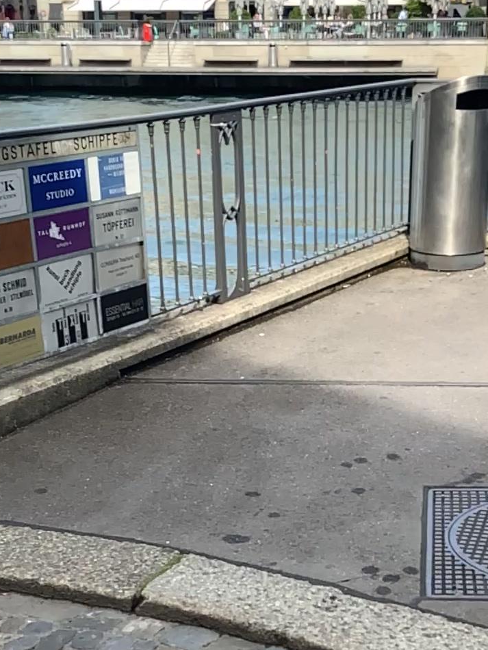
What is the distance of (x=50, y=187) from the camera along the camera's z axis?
4.85 m

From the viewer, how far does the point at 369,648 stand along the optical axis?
9.33 feet

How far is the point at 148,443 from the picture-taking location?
4.28 metres

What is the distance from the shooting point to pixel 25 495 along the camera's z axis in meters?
3.90

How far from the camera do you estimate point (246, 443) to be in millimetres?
4236

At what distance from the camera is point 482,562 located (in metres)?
3.24

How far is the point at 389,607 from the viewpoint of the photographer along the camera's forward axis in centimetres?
302

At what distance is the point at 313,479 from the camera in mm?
3897

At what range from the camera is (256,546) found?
11.3 feet
